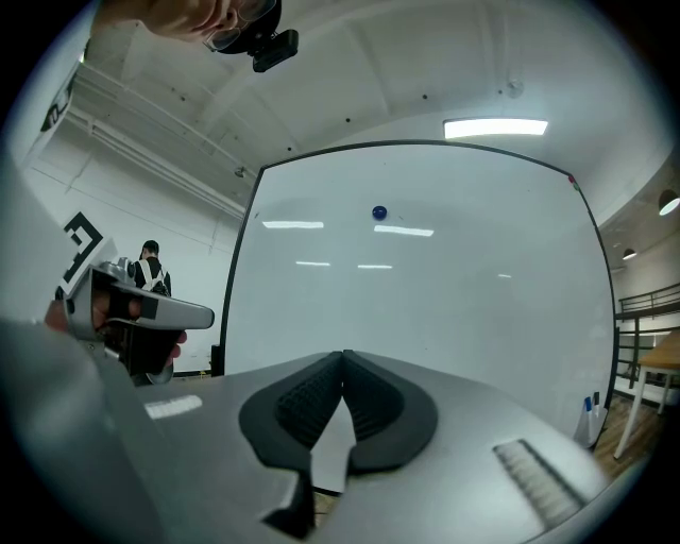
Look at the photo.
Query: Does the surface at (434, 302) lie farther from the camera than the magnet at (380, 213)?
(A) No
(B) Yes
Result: A
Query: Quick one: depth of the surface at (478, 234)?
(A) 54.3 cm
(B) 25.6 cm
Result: B
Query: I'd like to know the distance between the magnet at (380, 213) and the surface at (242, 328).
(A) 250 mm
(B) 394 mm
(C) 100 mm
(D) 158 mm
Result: B
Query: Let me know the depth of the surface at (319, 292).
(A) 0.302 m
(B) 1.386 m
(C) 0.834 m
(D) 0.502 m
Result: A
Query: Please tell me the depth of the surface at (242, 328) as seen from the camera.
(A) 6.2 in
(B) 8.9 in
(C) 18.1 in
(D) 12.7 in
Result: D
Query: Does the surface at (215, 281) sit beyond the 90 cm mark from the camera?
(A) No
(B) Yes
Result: B
